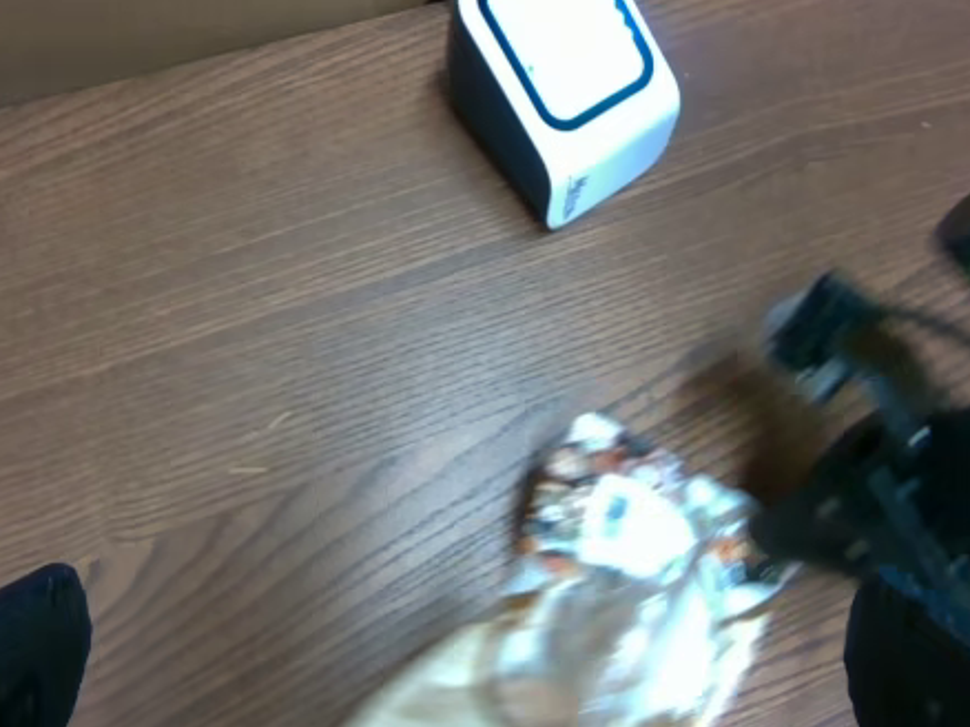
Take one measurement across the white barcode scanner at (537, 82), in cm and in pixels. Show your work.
Real size: about 10.5 cm
Opposite edges: (469, 126), (641, 16)
Apparent size = sqrt((641 - 469)^2 + (126 - 16)^2) = 204 px
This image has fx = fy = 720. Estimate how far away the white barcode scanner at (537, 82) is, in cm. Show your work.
Depth = focal length * real size / apparent size = 720 * 10.5 / 204 = 37.1 cm
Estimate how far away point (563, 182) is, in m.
0.357
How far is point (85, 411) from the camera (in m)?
0.357
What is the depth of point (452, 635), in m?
0.343
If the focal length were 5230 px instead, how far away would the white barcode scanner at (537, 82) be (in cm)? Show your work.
Depth = focal length * real size / apparent size = 5230 * 10.5 / 204 = 269.2 cm
